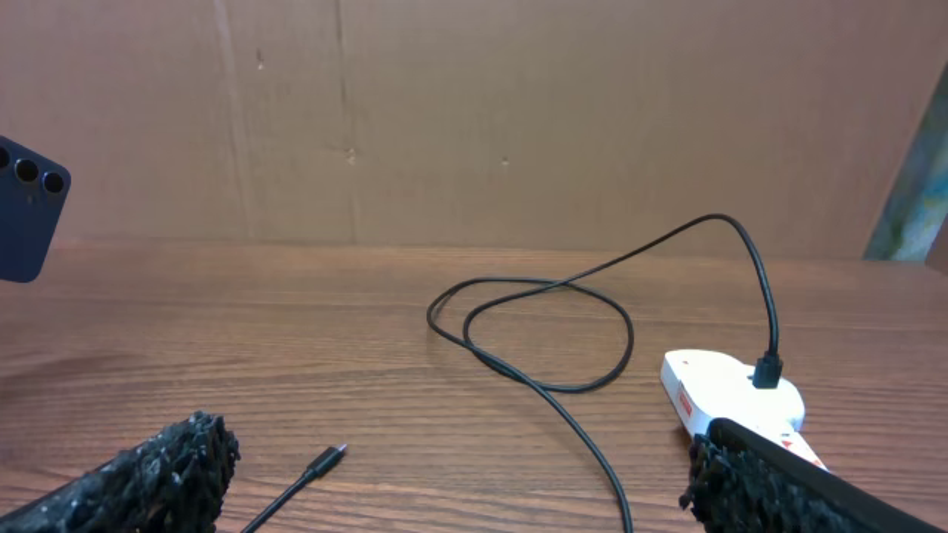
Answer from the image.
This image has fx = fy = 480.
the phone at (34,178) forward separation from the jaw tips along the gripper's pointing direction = 21 centimetres.
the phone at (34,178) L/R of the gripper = Left.
